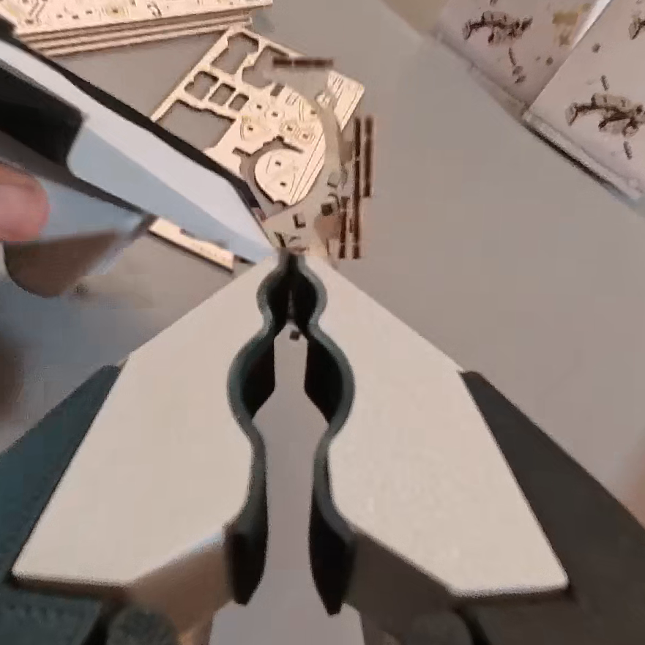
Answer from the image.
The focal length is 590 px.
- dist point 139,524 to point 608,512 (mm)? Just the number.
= 57
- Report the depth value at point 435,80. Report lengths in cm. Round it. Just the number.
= 39
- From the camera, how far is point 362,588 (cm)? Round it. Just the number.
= 7
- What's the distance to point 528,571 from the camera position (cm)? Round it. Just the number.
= 7
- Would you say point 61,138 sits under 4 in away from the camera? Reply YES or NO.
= NO
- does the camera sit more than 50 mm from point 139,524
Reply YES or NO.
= YES
